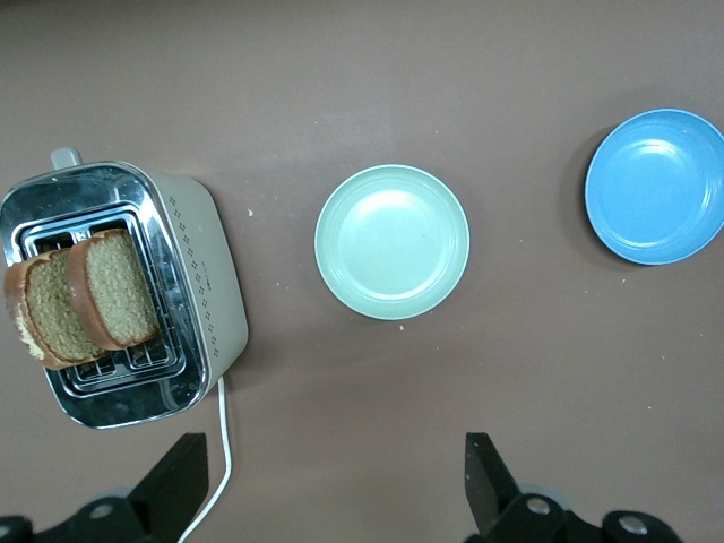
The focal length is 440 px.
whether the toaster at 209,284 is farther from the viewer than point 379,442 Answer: Nope.
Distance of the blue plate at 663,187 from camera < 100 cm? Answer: Yep.
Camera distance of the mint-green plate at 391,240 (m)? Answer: Somewhere near 0.580 m.
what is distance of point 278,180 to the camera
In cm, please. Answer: I'd estimate 57.3 cm.
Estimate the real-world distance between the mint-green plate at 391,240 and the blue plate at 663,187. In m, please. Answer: Somewhere around 0.366 m.
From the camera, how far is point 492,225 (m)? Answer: Close to 0.586 m.
